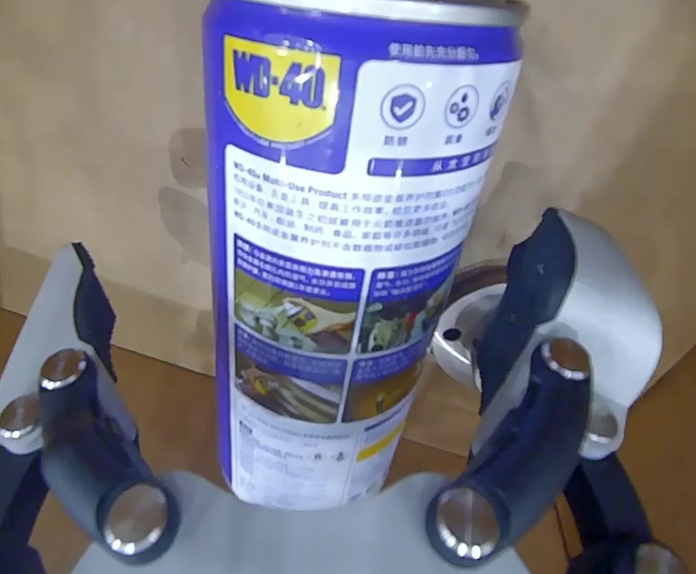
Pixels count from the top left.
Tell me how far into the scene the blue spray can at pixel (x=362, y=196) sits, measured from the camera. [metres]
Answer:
0.072 meters.
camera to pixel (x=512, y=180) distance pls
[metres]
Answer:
0.133 meters.
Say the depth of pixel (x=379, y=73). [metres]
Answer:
0.060 meters.
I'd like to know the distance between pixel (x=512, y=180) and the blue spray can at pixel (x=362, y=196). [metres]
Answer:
0.079 meters.
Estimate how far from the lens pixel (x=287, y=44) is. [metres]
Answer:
0.058 meters.
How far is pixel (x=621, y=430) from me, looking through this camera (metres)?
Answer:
0.082 meters.
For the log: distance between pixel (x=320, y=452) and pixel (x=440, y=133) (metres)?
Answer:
0.082 meters.
